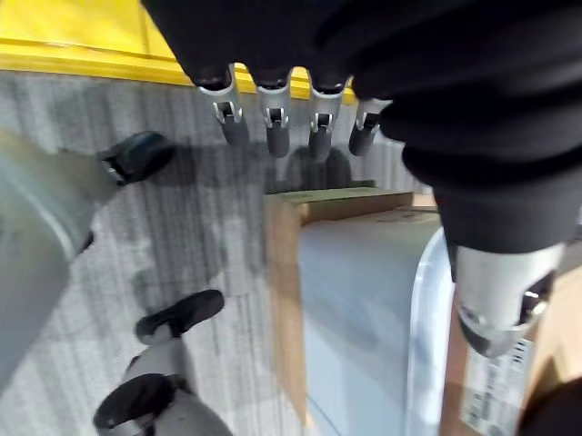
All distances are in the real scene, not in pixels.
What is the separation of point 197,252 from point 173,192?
0.452 ft

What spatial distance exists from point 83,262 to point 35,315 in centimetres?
40.8

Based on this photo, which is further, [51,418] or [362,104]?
[51,418]

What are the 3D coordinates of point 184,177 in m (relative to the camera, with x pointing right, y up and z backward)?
(-0.233, 0.116, -0.583)

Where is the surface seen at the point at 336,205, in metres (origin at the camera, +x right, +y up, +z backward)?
(0.079, 0.058, -0.578)

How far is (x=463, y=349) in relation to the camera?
0.265 m

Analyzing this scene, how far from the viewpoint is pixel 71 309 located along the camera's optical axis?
545 mm

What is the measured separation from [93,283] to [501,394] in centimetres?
64.9

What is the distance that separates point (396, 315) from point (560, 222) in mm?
296

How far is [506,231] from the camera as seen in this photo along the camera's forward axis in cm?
6.5

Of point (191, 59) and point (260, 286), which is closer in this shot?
point (191, 59)

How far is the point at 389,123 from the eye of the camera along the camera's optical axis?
70 mm

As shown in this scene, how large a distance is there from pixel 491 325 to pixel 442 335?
22.5cm

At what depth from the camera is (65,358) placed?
1.823 ft

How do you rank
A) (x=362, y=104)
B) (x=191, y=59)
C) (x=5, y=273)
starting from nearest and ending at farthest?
(x=191, y=59)
(x=362, y=104)
(x=5, y=273)

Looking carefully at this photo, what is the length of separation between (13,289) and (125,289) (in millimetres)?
446

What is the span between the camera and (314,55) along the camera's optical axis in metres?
0.069

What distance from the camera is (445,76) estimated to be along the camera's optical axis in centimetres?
5.2

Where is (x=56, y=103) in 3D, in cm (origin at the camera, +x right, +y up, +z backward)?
(-40.5, 22.0, -47.8)

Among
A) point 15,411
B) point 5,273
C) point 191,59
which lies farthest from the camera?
point 15,411

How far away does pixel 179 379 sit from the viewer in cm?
38.3

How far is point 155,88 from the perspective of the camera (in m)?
0.533

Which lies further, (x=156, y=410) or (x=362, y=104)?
(x=156, y=410)
